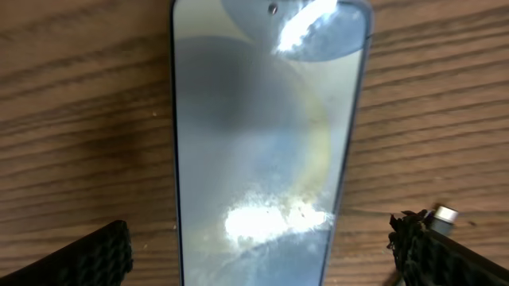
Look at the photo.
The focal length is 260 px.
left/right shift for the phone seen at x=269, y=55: right: 0.6 cm
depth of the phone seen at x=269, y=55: 9.8 cm
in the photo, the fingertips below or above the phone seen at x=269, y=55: below
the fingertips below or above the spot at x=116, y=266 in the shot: above
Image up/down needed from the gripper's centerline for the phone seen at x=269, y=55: up
